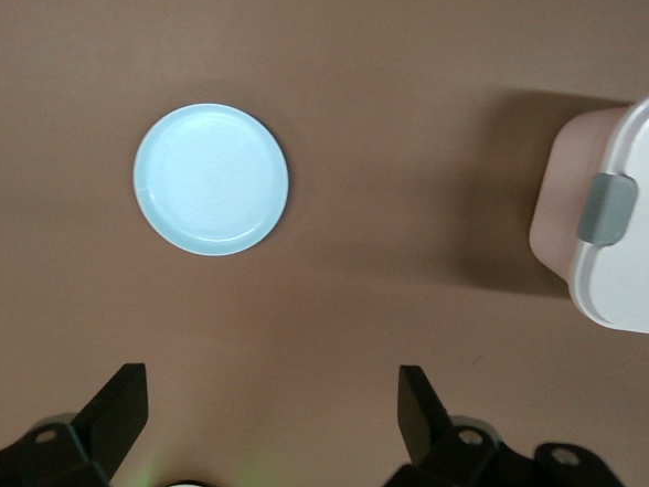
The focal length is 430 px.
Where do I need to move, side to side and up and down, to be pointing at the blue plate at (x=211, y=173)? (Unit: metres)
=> 0.099 m left; 0.096 m up
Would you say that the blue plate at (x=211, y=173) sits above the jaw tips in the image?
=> yes
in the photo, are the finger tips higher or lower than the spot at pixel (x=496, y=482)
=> higher
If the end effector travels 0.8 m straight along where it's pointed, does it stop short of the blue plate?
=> no
